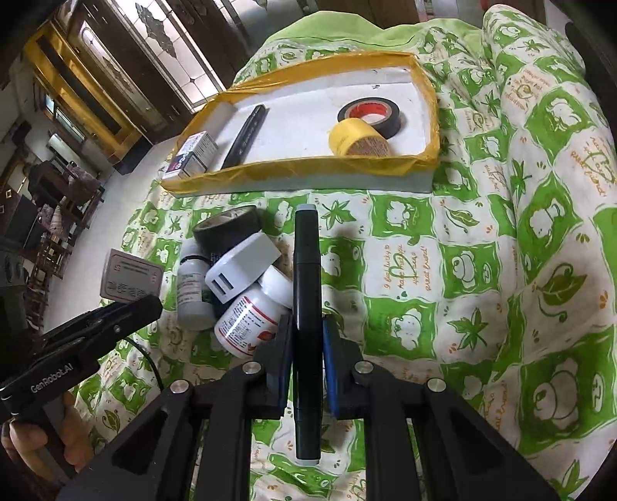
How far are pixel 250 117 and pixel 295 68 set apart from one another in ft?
0.305

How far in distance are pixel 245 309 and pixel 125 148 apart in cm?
291.3

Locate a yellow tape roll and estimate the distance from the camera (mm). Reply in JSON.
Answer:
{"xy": [357, 139], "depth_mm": 146}

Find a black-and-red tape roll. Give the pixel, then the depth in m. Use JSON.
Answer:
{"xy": [370, 112], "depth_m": 0.207}

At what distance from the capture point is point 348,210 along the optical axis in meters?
0.170

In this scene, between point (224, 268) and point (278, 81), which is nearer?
point (224, 268)

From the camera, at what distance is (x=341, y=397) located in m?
0.069

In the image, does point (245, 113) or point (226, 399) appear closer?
point (226, 399)

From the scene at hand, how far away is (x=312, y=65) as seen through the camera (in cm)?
23.0

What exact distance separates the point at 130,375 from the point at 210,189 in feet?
0.716

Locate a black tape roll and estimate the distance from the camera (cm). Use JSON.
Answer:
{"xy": [228, 227], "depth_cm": 17.3}

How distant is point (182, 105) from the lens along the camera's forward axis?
1.442 meters

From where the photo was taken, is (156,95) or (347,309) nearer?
(347,309)

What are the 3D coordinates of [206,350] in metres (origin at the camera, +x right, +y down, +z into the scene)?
(-0.081, 0.073, 0.168)

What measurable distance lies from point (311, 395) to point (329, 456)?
5.0 centimetres

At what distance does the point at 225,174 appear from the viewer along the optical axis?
0.193 m

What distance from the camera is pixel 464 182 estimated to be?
15.0 cm

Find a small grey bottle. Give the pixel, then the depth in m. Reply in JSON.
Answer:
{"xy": [191, 285], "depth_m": 0.169}

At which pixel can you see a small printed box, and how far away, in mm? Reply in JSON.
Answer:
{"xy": [195, 154], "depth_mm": 243}

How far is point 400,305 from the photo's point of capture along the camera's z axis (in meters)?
0.134

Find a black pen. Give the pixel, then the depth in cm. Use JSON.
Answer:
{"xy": [247, 135], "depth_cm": 25.4}

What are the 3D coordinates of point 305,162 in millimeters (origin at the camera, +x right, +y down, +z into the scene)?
(-2, -68, 157)

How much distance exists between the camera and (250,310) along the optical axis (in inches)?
5.46
